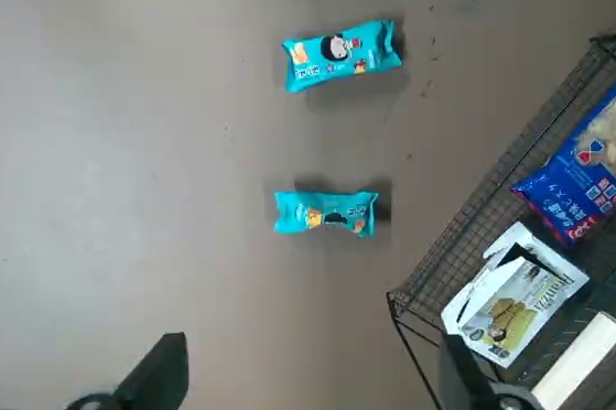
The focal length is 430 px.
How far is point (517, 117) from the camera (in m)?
0.507
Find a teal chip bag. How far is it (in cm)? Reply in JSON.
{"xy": [305, 211], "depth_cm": 49.0}
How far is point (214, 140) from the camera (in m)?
0.516
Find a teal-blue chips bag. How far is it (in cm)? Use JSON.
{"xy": [361, 49], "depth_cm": 45.8}
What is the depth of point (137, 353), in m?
0.586
